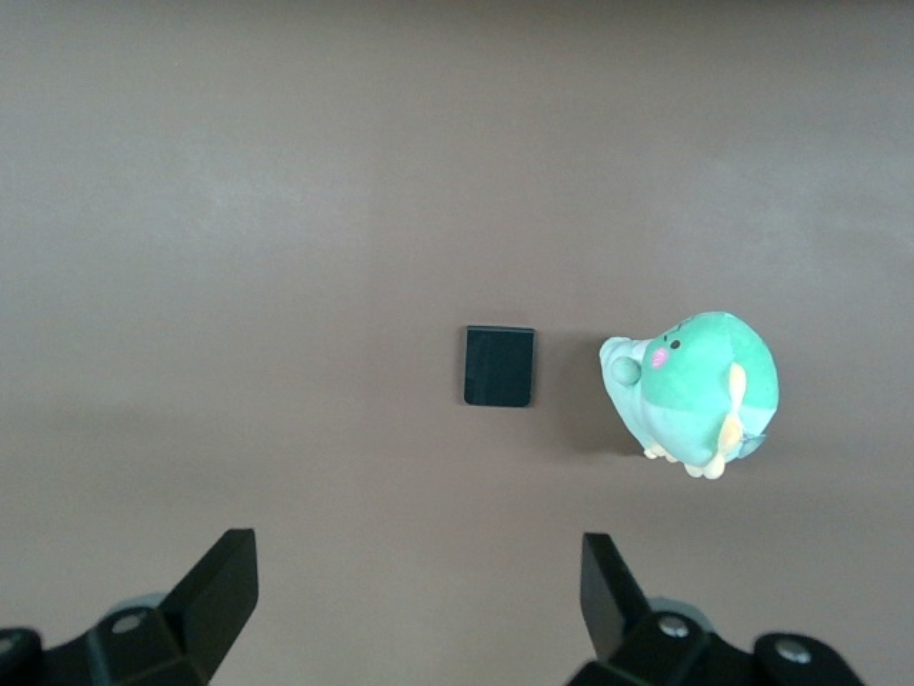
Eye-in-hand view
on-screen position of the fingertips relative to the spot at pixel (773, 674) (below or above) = above
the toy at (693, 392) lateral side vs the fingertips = right
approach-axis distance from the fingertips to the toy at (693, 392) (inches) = 10.1
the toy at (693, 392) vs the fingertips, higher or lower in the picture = higher
